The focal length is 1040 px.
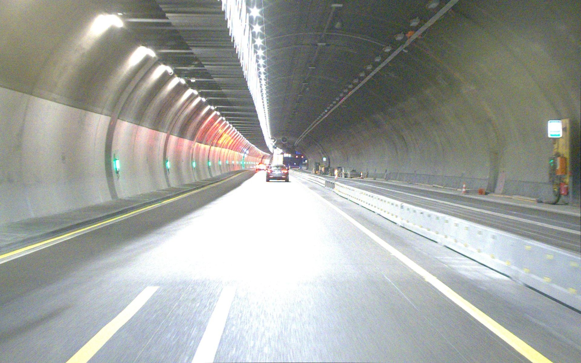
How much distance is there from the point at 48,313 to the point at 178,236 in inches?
415

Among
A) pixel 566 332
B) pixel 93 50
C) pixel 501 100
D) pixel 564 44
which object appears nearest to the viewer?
pixel 566 332

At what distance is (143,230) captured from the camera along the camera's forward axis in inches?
896

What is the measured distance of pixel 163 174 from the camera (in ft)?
171

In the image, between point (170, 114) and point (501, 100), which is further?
point (170, 114)

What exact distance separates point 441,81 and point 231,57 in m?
19.7

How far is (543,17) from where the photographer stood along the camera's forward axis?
31956 millimetres

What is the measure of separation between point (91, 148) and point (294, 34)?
21449mm

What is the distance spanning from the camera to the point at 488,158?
177ft

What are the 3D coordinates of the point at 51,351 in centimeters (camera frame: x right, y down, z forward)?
(-189, 138, 828)

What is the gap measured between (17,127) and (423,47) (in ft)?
95.7

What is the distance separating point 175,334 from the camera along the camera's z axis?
9.19 m

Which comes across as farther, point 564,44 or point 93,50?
point 564,44

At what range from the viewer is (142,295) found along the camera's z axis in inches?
465

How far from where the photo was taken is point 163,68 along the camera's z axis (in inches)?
1577

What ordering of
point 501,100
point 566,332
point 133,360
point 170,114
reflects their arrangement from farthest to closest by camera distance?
point 170,114 > point 501,100 > point 566,332 > point 133,360

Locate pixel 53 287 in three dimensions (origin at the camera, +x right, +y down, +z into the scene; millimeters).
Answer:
(-2865, 1328, 12642)

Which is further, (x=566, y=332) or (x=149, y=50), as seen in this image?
(x=149, y=50)

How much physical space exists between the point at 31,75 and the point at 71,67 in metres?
3.19

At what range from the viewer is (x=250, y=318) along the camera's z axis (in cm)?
1007

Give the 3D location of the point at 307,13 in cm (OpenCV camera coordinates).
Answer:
(84, -710, 4512)

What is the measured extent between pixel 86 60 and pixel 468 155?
3571 cm

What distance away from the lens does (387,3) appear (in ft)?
136
